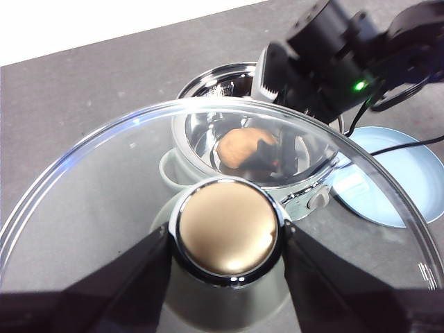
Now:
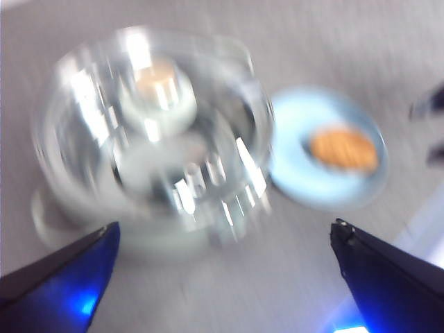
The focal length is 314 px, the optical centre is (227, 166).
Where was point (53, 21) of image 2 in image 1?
[187, 52]
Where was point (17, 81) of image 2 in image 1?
[155, 89]
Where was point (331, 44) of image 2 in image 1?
[415, 98]
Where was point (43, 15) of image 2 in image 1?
[181, 48]
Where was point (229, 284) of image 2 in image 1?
hidden
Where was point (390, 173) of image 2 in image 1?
out of view
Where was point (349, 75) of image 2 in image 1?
[430, 126]
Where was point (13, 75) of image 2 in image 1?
[153, 85]
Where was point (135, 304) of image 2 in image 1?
on the gripper
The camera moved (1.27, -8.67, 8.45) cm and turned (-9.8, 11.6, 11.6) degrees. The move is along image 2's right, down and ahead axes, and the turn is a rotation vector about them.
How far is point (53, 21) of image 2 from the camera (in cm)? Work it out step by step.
Same point in image 1: (187, 52)
Lens distortion: small
With the camera's turn undone = (187, 52) rotated by (9.8, -11.6, -11.6) degrees = (82, -3)
Parallax in x = 82 - 53 = 29 px
Pixels from centre = 82 - 227 = -145 px
Depth = (focal length * move right - pixels from centre * move ahead) / parallax = (314 * 1.27 - (-145) * 8.45) / 29 = (398.78 - (-1225.25)) / 29 = 1624.03 / 29 = 56.0 cm
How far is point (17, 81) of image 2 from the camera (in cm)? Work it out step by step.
Same point in image 1: (155, 89)
Lens distortion: small
With the camera's turn undone = (155, 89) rotated by (9.8, -11.6, -11.6) degrees = (55, 46)
Parallax in x = 55 - 17 = 38 px
Pixels from centre = 55 - 227 = -172 px
Depth = (focal length * move right - pixels from centre * move ahead) / parallax = (314 * 1.27 - (-172) * 8.45) / 38 = (398.78 - (-1453.4)) / 38 = 1852.18 / 38 = 48.7 cm
